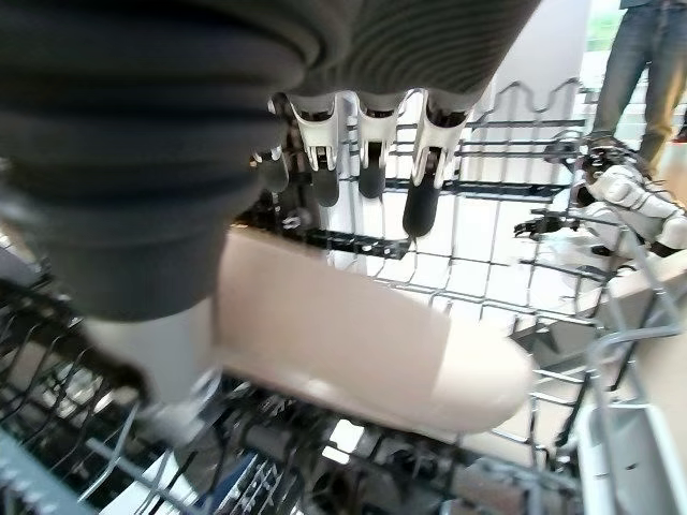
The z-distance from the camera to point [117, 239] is 6.1 centimeters.
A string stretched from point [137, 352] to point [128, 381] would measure 0.9 centimeters.
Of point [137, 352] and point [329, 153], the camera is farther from point [329, 153].
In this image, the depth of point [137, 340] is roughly 7.9 centimeters.
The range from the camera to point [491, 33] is 7.1 centimeters.
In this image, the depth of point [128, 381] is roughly 8.3 centimeters.
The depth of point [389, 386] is 12.4 centimeters.
